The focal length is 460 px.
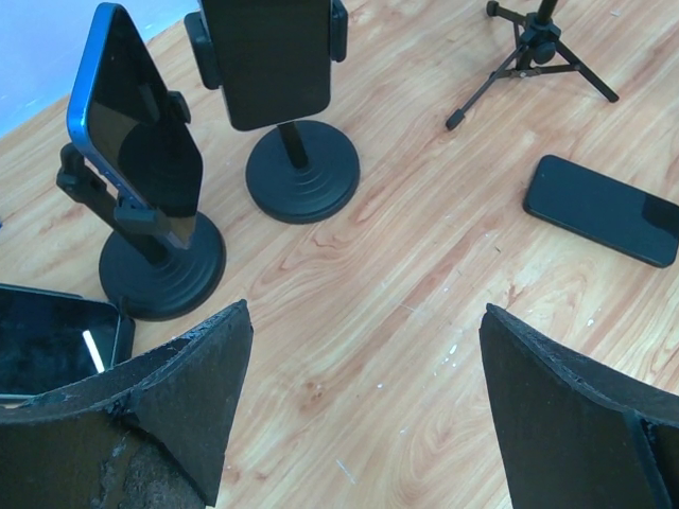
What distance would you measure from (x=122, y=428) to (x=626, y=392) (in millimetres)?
85

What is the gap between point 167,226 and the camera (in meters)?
0.265

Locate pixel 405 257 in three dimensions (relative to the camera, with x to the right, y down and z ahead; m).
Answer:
(0.062, 0.003, 0.426)

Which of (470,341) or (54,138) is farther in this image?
(54,138)

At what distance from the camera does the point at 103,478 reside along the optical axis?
0.221 feet

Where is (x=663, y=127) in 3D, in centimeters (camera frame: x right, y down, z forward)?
(34.8, -13.6, 46.7)

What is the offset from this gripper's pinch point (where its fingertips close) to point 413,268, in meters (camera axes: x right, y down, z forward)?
(0.060, -0.006, 0.272)

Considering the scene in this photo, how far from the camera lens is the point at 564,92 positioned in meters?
0.492

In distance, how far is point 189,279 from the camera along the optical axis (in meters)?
0.414

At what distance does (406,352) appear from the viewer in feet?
1.283

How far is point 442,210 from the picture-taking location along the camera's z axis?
1.454 feet

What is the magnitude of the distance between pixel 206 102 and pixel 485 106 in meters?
0.305

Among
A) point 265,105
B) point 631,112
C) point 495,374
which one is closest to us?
point 495,374

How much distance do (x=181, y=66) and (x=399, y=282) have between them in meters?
0.356

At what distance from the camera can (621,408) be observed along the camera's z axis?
0.222 ft

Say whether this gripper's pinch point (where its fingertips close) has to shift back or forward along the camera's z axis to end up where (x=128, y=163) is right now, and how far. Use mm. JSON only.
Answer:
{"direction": "forward", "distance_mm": 72}

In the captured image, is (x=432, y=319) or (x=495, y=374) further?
(x=432, y=319)

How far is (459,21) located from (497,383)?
0.532 metres

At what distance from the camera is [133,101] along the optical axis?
8.72 inches

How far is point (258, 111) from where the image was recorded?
1.002 feet

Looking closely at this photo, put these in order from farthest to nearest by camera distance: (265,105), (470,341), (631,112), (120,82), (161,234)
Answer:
(631,112)
(470,341)
(265,105)
(161,234)
(120,82)

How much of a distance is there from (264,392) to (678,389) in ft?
1.141

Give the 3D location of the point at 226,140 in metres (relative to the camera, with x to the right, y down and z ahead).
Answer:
(-0.118, -0.119, 0.490)

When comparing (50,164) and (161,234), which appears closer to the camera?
(161,234)

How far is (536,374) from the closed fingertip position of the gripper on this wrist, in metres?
0.062

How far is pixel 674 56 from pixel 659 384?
0.386 m

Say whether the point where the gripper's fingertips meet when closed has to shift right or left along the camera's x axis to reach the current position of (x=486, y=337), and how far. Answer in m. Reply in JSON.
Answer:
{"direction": "right", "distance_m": 0.037}
